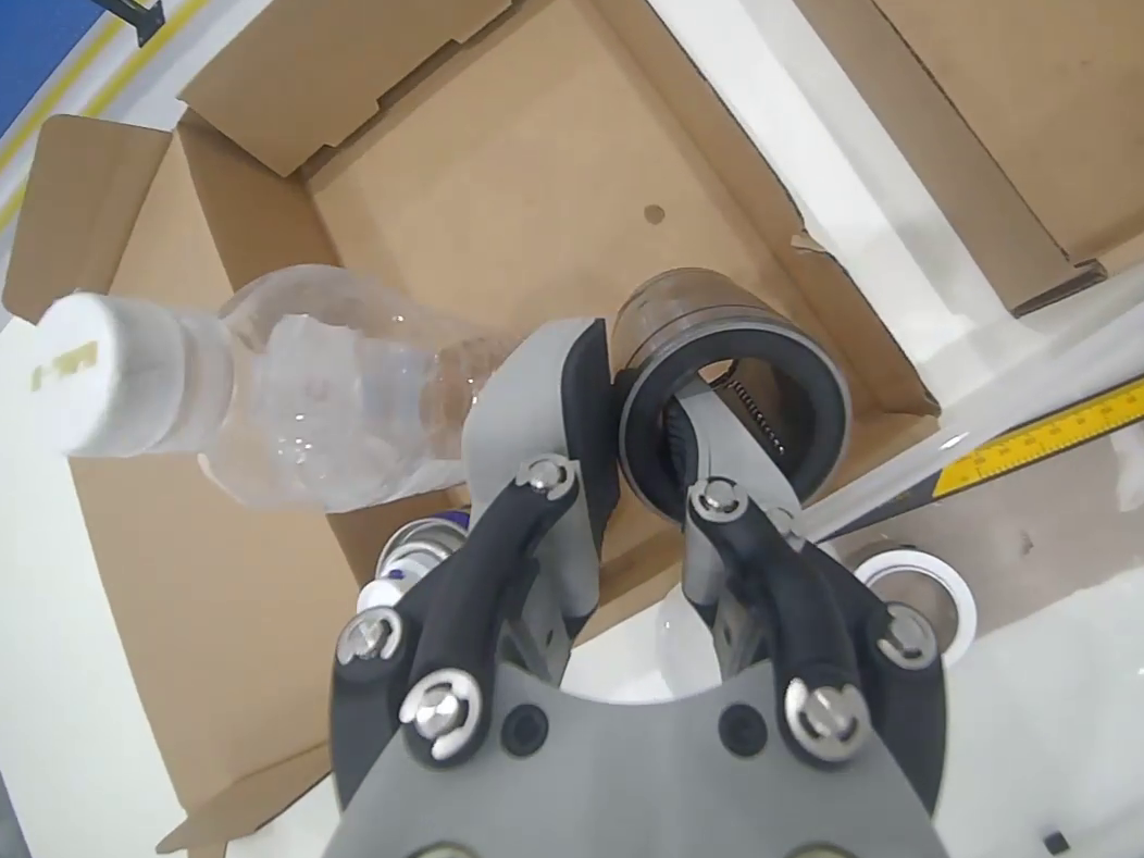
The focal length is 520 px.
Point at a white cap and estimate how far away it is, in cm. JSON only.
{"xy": [115, 376], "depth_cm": 8.3}
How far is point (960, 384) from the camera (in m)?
0.212
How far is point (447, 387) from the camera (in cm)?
15.6
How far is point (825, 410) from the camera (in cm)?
12.3
